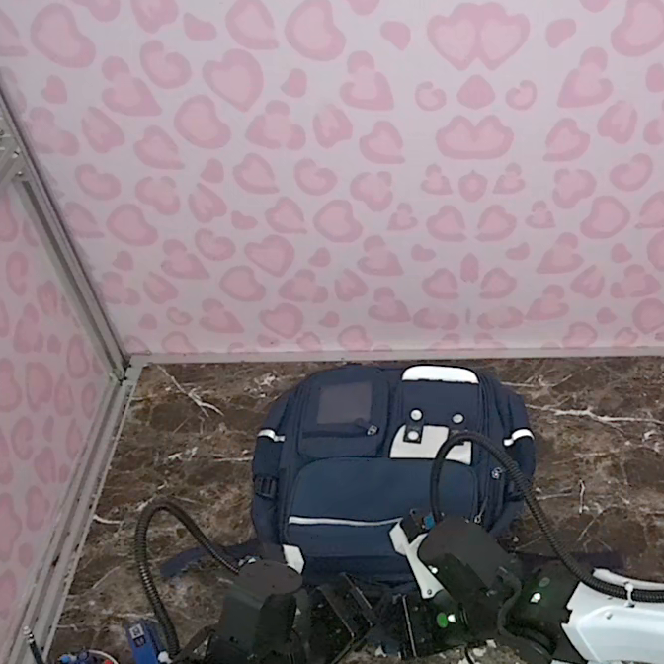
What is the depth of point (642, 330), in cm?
124.8
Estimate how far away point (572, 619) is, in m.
0.603
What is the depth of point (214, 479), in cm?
107.9
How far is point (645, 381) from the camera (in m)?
1.199
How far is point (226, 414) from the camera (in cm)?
116.1
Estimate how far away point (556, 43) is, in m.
0.899
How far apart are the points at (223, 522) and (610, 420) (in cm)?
59.7
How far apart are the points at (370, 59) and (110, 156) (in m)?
0.377
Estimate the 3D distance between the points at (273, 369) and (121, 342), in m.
0.267
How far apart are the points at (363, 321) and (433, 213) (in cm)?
23.3
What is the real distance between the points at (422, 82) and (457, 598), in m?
0.637
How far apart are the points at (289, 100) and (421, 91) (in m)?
0.170
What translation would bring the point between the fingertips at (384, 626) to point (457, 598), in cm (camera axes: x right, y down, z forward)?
7.8, -7.0, -15.2
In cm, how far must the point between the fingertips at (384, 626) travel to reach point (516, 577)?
22.7
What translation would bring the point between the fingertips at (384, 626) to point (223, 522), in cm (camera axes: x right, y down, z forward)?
-23.8, -9.2, 19.4
